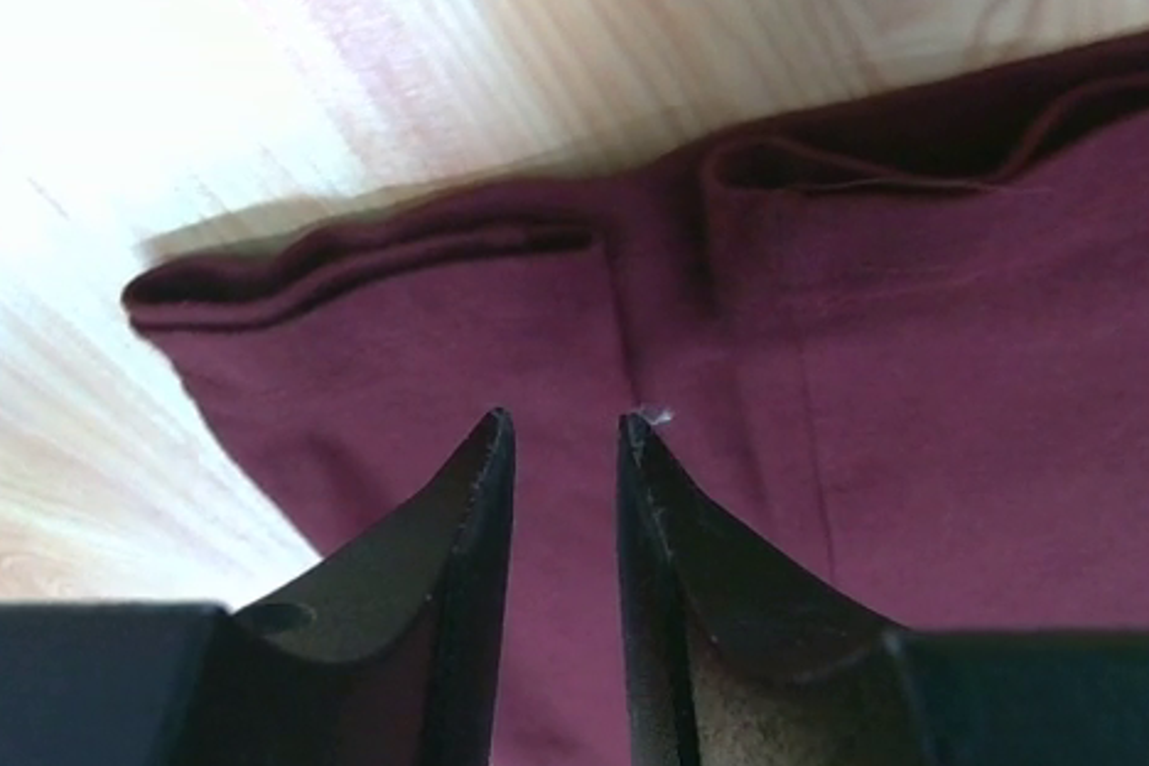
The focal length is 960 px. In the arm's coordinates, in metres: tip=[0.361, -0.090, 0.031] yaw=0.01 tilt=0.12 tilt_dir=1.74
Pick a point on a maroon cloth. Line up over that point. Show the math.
Maroon cloth: at (985, 332)
Going straight down, the gripper lands at: (564, 380)
Gap right in the image ~ 0.064 m
Gap up in the image ~ 0.015 m
Image right, in the arm's axes = (cos(yaw), sin(yaw)) = (cos(0.01), sin(0.01)) = (1.000, 0.010)
Image up, in the arm's axes = (-sin(yaw), cos(yaw)) = (-0.010, 1.000)
Move = gap right * image right + gap up * image up = 0.064 * (1.000, 0.010) + 0.015 * (-0.010, 1.000) = (0.064, 0.016) m
New position = tip + move = (0.361, -0.090) + (0.064, 0.016) = (0.425, -0.074) m
Length of the move = sqrt(0.064**2 + 0.016**2) = 0.066 m
Lined up before the move (within 0.02 m)? 0.066 >= 0.02, so no
